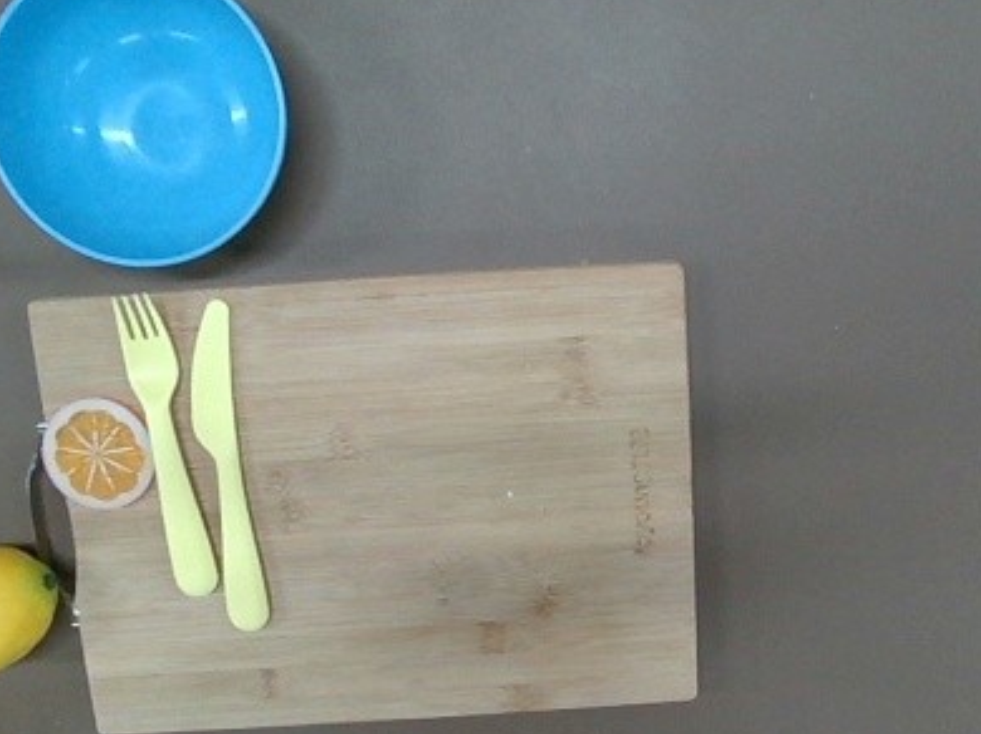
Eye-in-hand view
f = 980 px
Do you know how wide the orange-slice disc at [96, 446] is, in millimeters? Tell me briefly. The width of the orange-slice disc at [96, 446] is 54 mm.
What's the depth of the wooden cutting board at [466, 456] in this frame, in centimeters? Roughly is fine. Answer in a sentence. The depth of the wooden cutting board at [466, 456] is 51 cm.
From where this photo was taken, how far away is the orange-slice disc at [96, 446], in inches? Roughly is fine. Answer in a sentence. The estimated depth of the orange-slice disc at [96, 446] from the camera is 19 in.
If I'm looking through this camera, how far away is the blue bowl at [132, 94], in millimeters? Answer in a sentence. The range from the camera to the blue bowl at [132, 94] is 461 mm.
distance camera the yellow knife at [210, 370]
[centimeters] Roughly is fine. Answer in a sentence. From where the picture was taken, the yellow knife at [210, 370] is about 49 cm away.
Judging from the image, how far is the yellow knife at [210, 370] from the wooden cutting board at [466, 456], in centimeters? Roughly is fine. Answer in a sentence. The 3D distance between the yellow knife at [210, 370] and the wooden cutting board at [466, 456] comes to 14 cm.
